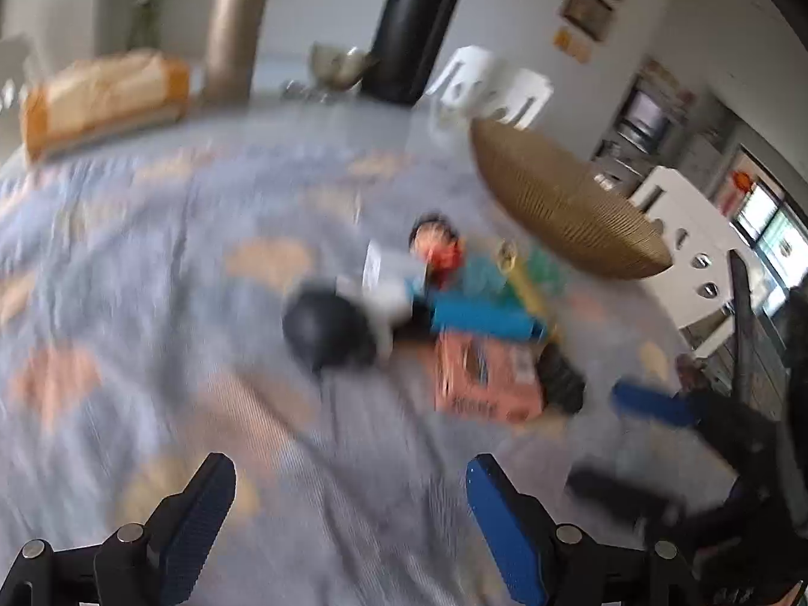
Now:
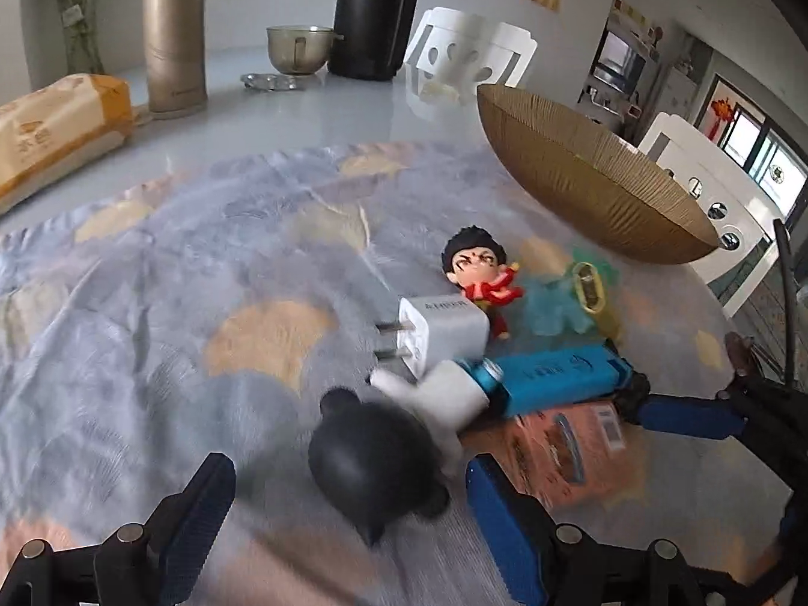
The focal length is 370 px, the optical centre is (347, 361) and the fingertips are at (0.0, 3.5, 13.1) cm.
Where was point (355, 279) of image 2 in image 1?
[341, 237]
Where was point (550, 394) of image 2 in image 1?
[466, 321]
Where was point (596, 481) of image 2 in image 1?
[497, 391]
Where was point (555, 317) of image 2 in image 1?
[485, 279]
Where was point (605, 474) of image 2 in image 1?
[508, 390]
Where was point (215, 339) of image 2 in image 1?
[232, 255]
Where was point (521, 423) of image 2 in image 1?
[443, 337]
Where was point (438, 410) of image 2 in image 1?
[376, 308]
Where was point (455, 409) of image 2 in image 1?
[389, 309]
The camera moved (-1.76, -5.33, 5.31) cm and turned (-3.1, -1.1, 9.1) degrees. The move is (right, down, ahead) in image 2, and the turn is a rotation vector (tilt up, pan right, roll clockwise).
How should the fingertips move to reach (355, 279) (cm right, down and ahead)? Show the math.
Same point in image 1: (341, 237)
Lens distortion: too large to triangulate
Estimated depth ≈ 18.2 cm
Right of the camera = (x - centre x) × depth / focal length = (355 - 347) × 18.2 / 370 = 0.4 cm
Down from the camera = (y - centre y) × depth / focal length = (279 - 361) × 18.2 / 370 = -4.0 cm
From the fingertips = (right, down, depth) - fingertips = (0.4, -4.0, 18.2) - (0.0, 3.5, 13.1) = (0.4, -7.5, 5.1) cm
Is that point where the fingertips would close? no
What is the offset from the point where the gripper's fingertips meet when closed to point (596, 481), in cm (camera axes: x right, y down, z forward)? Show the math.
Same point in image 1: (497, 391)
Lens distortion: too large to triangulate
Estimated depth ≈ 11.4 cm
Right of the camera ≈ 9.6 cm
Down from the camera ≈ 4.6 cm
From the fingertips = (right, down, depth) - fingertips = (9.6, 4.6, 11.4) - (0.0, 3.5, 13.1) = (9.6, 1.1, -1.7) cm
Is that point where the fingertips would close? no
